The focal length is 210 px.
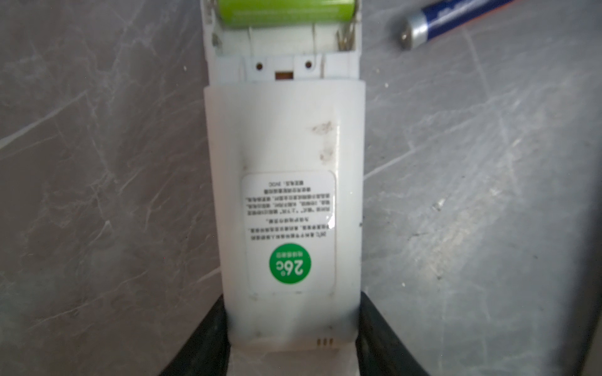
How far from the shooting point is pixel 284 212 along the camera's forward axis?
0.073 metres

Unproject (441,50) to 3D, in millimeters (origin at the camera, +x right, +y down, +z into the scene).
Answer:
(51, -43, 72)

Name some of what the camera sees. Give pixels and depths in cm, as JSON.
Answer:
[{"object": "remote", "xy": [282, 195], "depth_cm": 7.2}]

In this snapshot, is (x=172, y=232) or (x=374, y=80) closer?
(x=374, y=80)

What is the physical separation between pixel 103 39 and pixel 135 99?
0.105 ft

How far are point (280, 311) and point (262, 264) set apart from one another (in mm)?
19

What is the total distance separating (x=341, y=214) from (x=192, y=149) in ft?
0.256

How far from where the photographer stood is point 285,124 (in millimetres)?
68

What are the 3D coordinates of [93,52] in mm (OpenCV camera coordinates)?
(-103, -64, 109)

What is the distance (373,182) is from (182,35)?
10.4 centimetres

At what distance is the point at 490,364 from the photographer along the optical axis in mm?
88

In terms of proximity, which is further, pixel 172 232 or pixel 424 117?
pixel 172 232

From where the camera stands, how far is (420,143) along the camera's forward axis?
79 millimetres

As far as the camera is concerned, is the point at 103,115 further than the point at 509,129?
Yes

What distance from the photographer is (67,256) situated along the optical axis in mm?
144

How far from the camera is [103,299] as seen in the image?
143 millimetres

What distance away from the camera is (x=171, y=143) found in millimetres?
107

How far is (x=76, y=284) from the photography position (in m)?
0.147
